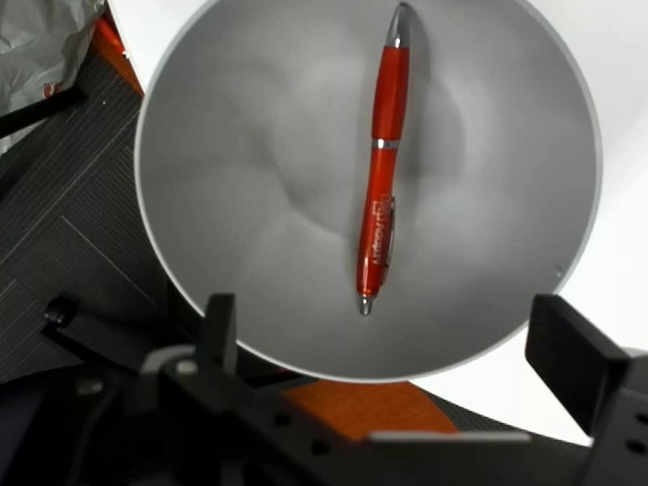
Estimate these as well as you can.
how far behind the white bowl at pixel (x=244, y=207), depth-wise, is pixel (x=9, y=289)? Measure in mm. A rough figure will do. 1069 millimetres
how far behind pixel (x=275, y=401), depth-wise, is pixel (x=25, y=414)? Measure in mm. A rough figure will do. 793 millimetres
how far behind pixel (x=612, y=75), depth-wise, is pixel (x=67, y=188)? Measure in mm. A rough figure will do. 942 millimetres
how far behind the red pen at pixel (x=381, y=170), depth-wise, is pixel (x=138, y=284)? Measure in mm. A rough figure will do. 1023 millimetres
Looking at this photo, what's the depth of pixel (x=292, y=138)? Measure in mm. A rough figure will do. 266 millimetres
